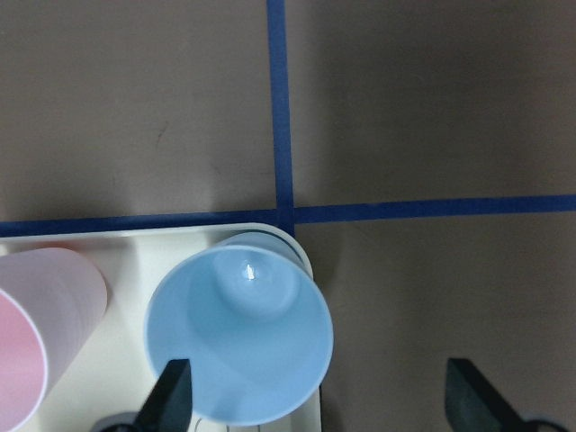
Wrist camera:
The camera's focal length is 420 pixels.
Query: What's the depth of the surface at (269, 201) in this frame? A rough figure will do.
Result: Its depth is about 234 millimetres.
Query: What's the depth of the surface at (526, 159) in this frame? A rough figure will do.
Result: Its depth is about 231 millimetres.
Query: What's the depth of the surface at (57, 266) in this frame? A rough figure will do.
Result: Its depth is about 214 millimetres.
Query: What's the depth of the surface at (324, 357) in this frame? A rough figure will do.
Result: Its depth is about 171 millimetres.
